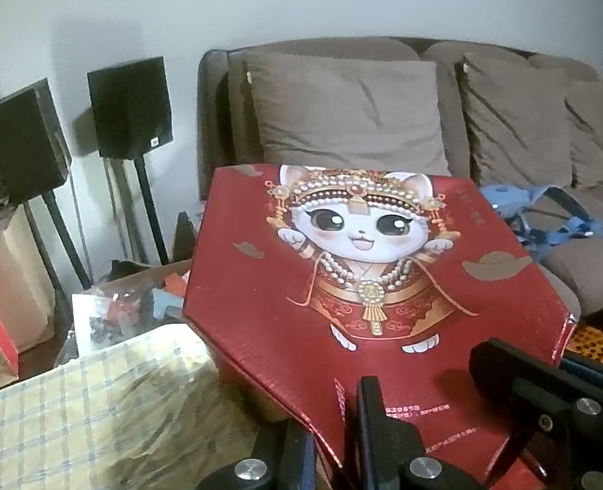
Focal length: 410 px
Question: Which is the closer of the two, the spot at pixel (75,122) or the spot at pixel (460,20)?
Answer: The spot at pixel (75,122).

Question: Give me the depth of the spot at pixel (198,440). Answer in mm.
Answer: 325 millimeters.

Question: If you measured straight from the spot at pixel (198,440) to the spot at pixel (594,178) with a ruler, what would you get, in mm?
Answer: 1715 millimeters.

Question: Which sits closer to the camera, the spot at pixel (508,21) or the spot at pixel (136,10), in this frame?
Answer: The spot at pixel (136,10).

